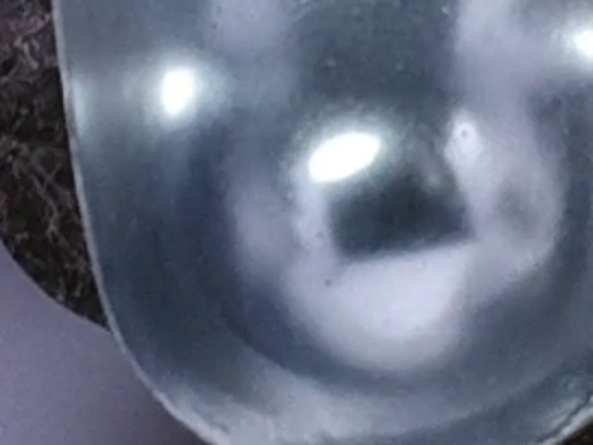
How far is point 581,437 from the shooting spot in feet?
0.335

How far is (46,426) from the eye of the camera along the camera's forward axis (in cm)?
9.5

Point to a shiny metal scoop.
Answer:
(386, 70)

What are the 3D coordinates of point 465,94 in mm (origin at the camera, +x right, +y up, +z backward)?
(19, 15, -84)

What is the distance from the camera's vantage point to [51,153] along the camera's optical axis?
119 mm

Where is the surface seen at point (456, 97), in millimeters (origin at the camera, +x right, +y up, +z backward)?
(18, 14, -84)

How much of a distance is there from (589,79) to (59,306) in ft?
0.283

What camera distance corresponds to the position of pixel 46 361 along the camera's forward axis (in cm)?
10.5

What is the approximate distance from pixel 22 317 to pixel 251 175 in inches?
1.88

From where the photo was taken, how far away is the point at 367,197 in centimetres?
8.8

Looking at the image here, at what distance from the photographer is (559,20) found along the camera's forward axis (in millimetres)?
80

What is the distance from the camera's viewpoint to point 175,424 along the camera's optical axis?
109mm

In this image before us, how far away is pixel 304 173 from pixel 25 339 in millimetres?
51

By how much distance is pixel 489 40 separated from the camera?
82 millimetres
